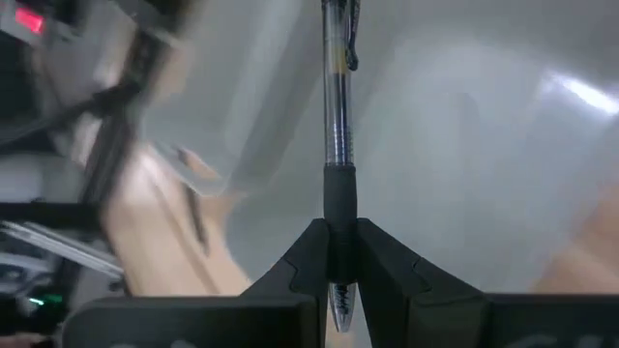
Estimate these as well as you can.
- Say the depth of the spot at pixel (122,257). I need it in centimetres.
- About 45.2 centimetres from the camera.
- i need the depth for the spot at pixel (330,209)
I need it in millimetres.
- It's about 102 millimetres away.
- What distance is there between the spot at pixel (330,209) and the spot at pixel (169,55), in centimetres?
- I get 40.8 centimetres.
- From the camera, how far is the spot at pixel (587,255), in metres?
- 0.150 metres or so.
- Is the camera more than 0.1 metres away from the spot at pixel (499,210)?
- Yes.
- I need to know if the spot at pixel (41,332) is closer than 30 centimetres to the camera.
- No.
